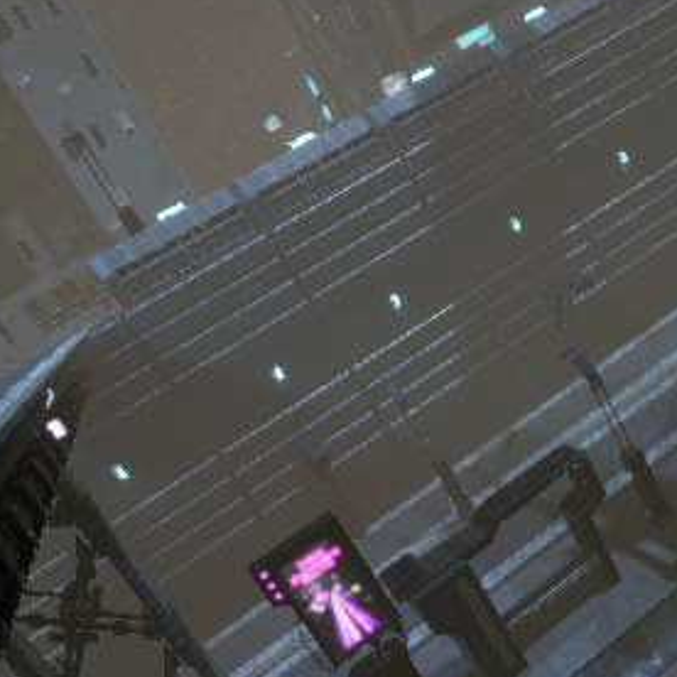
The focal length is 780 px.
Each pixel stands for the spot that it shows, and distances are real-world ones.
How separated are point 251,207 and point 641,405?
16290mm

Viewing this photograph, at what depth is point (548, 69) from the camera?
32.9 m

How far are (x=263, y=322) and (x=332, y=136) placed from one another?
7714mm

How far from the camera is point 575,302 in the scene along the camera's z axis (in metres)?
33.3

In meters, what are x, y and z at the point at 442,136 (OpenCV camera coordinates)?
(4.30, -7.89, 31.46)

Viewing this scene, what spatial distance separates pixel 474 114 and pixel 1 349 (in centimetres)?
2574

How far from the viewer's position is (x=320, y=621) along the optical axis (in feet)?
59.7

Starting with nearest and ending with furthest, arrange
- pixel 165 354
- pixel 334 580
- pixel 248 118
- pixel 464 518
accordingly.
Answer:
1. pixel 334 580
2. pixel 464 518
3. pixel 165 354
4. pixel 248 118

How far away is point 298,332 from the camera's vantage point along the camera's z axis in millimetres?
30683

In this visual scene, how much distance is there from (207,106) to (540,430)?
46800 mm

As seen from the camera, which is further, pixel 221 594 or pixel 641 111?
pixel 641 111

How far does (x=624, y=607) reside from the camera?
18.7 m

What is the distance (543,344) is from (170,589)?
708 inches

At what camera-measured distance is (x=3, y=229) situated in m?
42.7

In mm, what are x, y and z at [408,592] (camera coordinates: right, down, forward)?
(1722, 6082, 18219)

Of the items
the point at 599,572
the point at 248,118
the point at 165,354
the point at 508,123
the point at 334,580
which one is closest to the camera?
the point at 334,580

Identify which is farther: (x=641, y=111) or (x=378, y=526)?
(x=641, y=111)

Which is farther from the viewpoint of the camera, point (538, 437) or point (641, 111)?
point (641, 111)

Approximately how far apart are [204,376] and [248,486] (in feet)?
14.8

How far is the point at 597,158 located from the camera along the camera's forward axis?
33414 mm

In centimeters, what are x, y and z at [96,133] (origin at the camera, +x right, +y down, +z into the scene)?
(-1164, -999, 4226)

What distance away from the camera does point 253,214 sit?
3029 centimetres

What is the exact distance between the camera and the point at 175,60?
6697cm
